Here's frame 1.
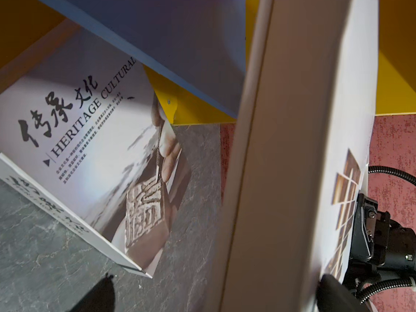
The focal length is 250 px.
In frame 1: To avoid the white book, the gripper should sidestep right.
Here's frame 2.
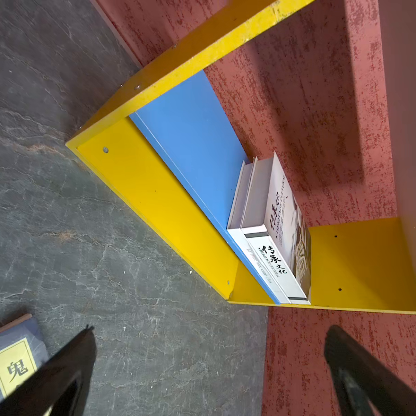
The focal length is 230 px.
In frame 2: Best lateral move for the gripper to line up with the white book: right.
